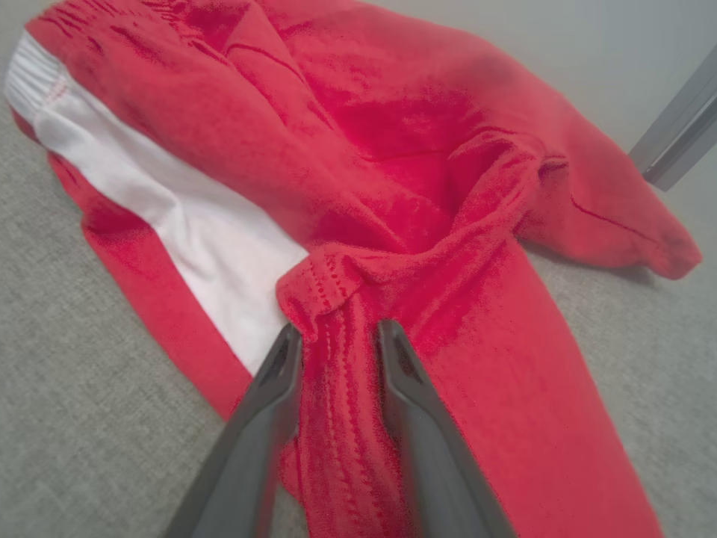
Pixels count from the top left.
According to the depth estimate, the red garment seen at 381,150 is 14.5 cm from the camera.
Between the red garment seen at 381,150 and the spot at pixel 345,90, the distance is 2.8 cm.
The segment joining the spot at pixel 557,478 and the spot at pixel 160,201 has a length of 12.9 cm.
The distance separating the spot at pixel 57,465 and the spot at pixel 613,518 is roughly 13.6 cm.
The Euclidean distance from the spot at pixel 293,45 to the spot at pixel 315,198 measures 9.3 cm.
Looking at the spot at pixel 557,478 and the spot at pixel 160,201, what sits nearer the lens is the spot at pixel 557,478.
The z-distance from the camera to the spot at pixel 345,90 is 14.8 cm.
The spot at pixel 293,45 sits 15.8 cm from the camera.
